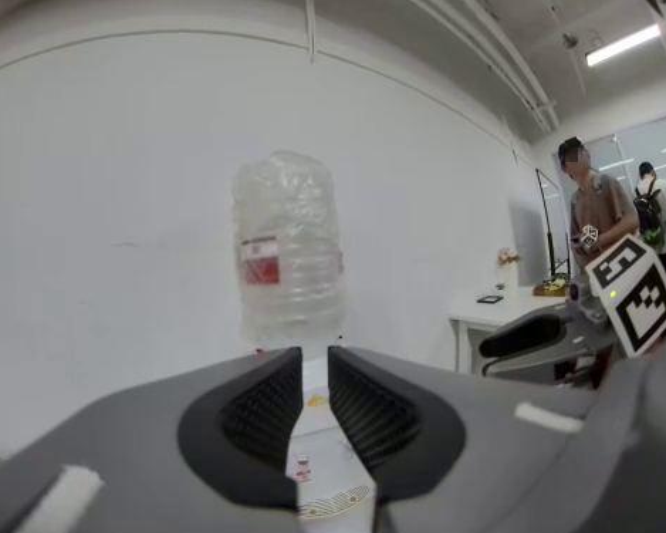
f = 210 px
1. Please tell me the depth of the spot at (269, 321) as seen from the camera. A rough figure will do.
About 44 centimetres from the camera.
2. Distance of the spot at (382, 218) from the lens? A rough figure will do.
I'd estimate 87 centimetres.
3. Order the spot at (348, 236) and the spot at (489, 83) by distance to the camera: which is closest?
Looks like the spot at (348, 236).
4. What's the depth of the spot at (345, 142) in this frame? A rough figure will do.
Around 81 centimetres.
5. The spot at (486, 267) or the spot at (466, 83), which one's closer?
Closer: the spot at (486, 267)
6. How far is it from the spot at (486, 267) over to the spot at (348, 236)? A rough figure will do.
Somewhere around 107 centimetres.
